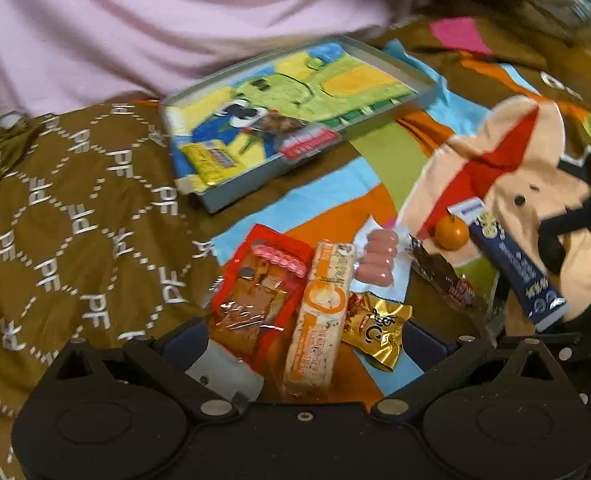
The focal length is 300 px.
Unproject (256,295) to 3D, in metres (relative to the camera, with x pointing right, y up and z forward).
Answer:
(-0.031, -0.045, 0.241)

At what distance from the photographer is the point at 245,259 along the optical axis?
268mm

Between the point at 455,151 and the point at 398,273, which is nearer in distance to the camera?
the point at 398,273

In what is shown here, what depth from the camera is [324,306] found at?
0.743 feet

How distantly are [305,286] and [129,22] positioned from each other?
0.48 metres

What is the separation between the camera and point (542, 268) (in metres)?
0.22

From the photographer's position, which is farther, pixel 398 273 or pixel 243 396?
pixel 398 273

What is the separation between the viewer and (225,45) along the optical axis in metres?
0.41

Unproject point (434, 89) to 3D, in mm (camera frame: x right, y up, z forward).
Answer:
(185, 206, 338)

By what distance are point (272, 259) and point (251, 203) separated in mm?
88

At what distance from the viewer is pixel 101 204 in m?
0.26

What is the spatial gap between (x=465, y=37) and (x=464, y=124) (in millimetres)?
180

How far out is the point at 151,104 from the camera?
0.39 m

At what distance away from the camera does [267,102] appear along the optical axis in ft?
1.35

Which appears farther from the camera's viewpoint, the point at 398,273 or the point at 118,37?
the point at 118,37

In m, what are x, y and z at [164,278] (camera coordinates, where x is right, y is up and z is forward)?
(-0.112, -0.033, 0.239)

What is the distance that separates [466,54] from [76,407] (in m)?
0.56

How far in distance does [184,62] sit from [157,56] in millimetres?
48

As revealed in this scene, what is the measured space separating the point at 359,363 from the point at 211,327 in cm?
12.0

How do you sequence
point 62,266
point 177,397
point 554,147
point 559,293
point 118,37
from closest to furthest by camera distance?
point 177,397
point 559,293
point 62,266
point 554,147
point 118,37

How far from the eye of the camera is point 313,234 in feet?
0.97

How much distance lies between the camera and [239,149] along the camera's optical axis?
36.1cm

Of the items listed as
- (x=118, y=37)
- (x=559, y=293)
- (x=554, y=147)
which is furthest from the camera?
(x=118, y=37)
